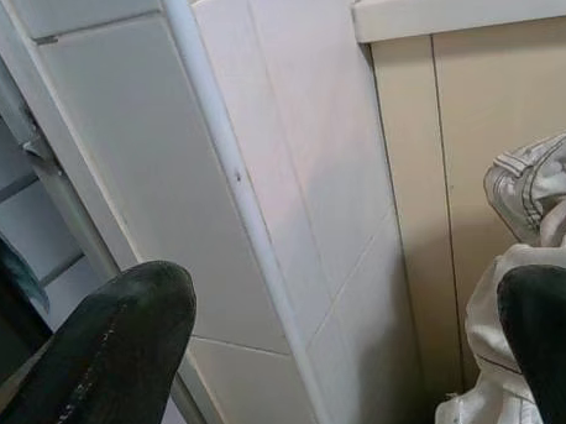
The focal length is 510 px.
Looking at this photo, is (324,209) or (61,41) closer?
(61,41)

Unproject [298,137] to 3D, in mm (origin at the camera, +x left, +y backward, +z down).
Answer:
(-12, -373, -55)

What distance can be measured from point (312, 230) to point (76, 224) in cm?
18.6

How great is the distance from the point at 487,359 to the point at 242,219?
179mm

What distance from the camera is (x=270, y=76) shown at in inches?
13.31

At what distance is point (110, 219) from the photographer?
0.375m

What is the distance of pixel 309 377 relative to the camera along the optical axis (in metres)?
0.414

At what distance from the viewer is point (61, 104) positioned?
0.334 meters

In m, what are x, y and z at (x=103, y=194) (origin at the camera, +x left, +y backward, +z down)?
(0.130, -0.365, -0.012)

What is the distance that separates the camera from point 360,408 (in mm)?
510

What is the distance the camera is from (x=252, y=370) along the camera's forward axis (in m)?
0.432

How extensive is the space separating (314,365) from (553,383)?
355mm

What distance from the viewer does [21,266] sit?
0.382 m

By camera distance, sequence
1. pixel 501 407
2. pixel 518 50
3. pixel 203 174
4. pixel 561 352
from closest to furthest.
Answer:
pixel 561 352, pixel 501 407, pixel 203 174, pixel 518 50

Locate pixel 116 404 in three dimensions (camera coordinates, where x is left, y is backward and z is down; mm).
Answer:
(23, -68, 27)

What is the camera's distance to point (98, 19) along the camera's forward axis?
288 millimetres

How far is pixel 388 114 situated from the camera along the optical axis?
49.0 centimetres

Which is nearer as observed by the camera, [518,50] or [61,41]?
[61,41]

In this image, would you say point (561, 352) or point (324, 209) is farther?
point (324, 209)

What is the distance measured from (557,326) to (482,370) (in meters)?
0.248

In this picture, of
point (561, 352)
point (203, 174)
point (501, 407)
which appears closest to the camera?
point (561, 352)

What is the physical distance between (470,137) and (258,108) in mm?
234

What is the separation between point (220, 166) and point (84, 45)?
0.107 meters
